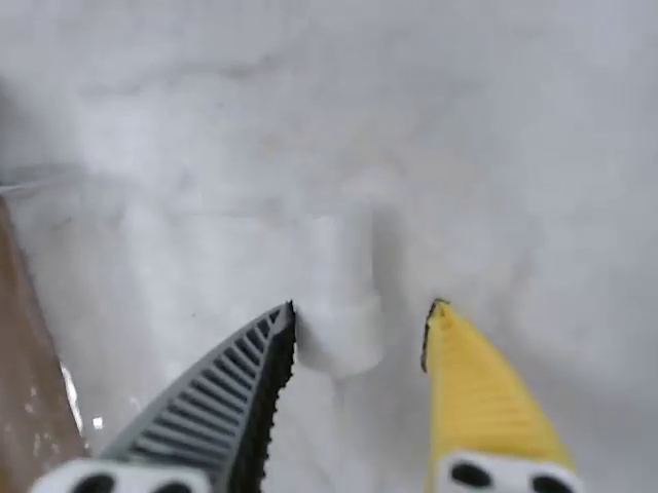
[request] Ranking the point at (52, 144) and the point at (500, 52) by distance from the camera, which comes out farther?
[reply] The point at (52, 144)
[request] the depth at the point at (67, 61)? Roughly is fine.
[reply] 11 centimetres
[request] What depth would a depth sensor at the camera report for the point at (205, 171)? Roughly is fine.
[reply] 12 centimetres
